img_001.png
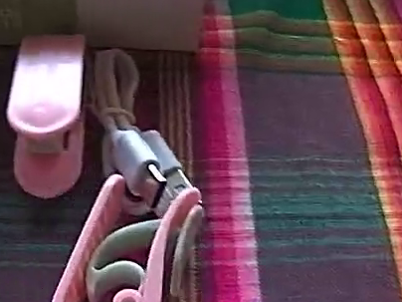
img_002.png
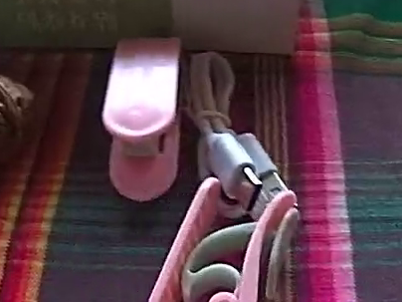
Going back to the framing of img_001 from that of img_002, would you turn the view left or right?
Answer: right
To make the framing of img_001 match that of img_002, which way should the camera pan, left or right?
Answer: left
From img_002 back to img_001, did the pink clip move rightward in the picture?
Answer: no
